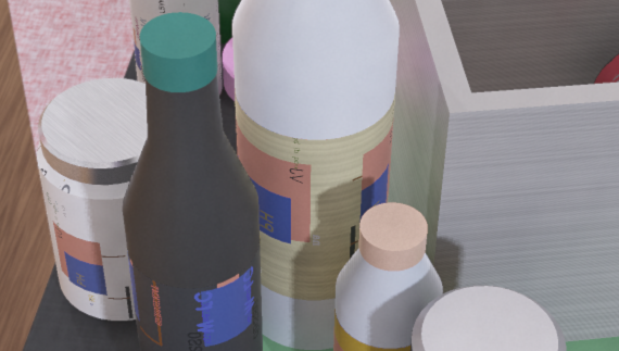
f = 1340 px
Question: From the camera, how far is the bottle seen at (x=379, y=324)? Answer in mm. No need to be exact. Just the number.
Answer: 604

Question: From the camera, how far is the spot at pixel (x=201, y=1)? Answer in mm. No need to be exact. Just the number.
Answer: 797

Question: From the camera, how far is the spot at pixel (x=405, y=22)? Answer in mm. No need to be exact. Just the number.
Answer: 688

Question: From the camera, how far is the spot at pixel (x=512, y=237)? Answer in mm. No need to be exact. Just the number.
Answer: 656

